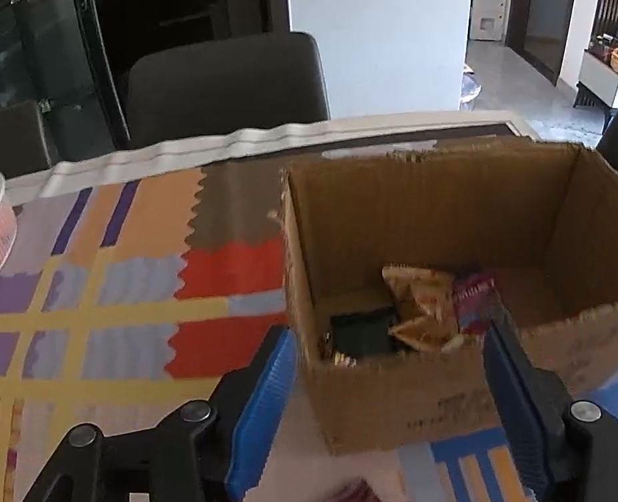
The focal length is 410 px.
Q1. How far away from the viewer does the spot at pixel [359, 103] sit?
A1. Depth: 139.3cm.

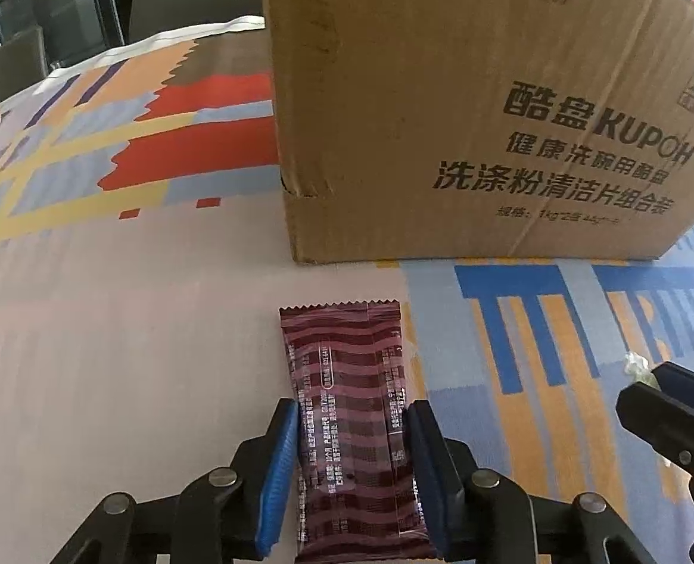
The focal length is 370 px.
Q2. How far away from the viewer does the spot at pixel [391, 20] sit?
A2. Depth: 7.3cm.

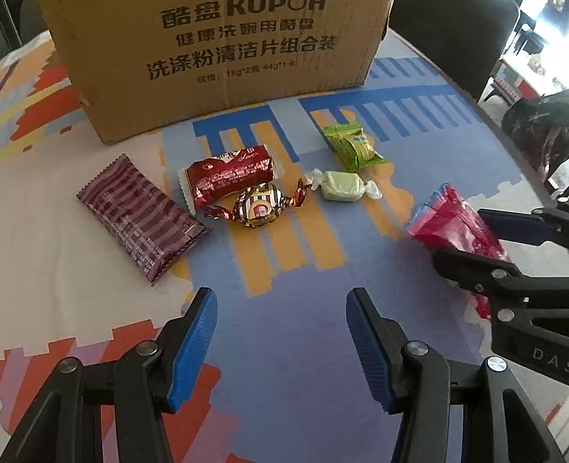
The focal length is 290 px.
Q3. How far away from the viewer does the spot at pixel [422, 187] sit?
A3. Depth: 18.9cm.

